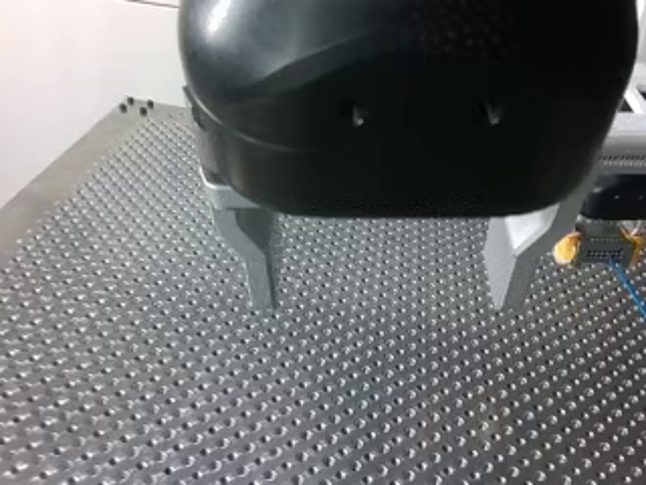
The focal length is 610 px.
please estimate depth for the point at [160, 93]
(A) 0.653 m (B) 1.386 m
(B)
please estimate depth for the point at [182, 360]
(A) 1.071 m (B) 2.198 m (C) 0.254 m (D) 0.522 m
(D)
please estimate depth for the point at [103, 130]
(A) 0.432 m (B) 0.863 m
(B)
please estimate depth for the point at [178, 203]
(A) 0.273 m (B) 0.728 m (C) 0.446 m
(B)
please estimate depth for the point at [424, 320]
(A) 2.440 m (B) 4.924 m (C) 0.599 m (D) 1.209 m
(C)
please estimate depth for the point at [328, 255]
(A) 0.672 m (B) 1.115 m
(A)
